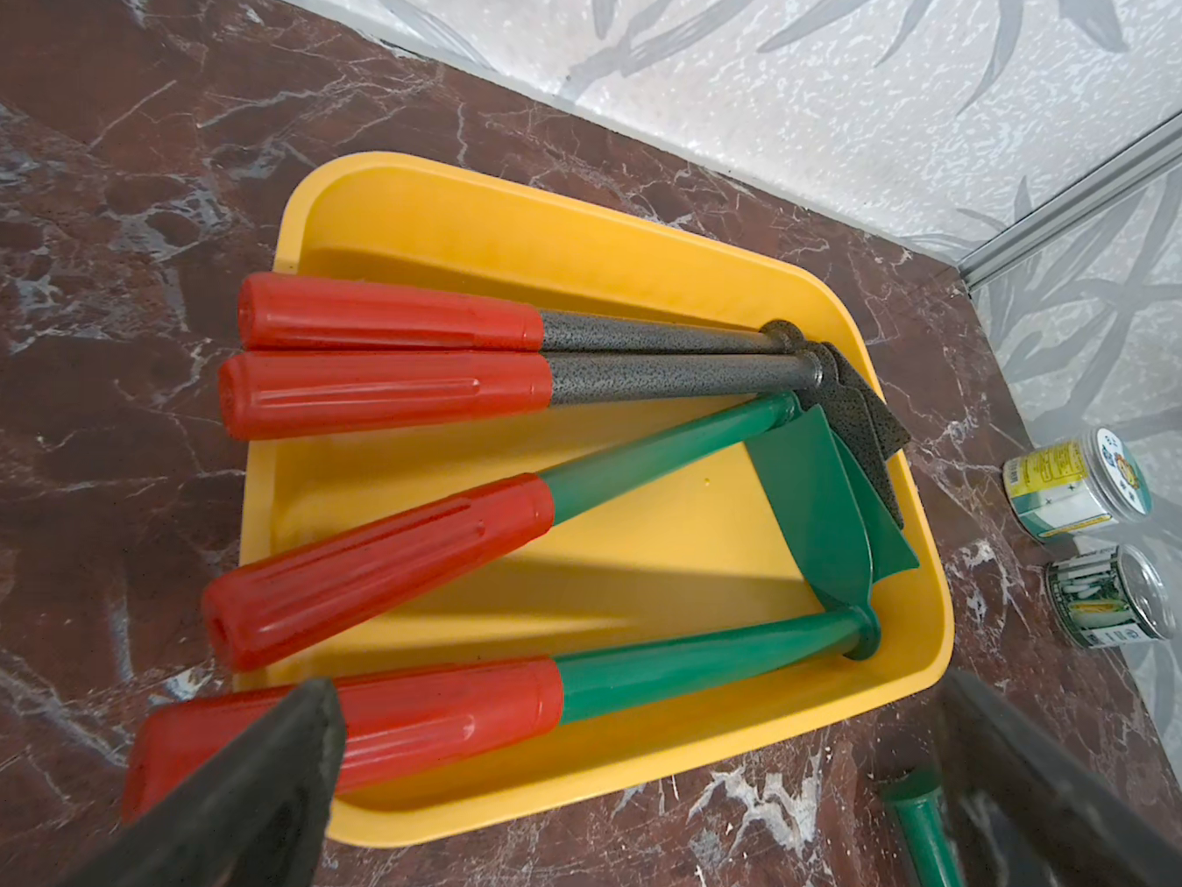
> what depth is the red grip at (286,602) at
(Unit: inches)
Roughly 6.2 inches.
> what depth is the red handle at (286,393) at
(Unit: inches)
Roughly 7.0 inches.
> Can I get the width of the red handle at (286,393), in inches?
Roughly 0.9 inches.
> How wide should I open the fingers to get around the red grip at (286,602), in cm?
Roughly 2.4 centimetres.
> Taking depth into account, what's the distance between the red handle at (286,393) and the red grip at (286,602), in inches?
Roughly 2.2 inches.
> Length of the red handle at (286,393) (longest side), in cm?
Roughly 11.3 centimetres.
